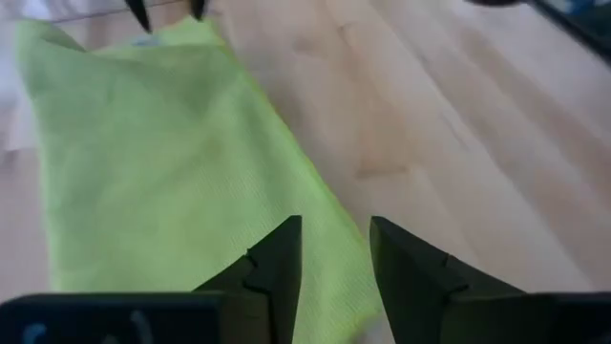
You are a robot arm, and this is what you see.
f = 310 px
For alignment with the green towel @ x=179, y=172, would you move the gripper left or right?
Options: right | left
left

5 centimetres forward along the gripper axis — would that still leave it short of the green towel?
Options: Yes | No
Yes

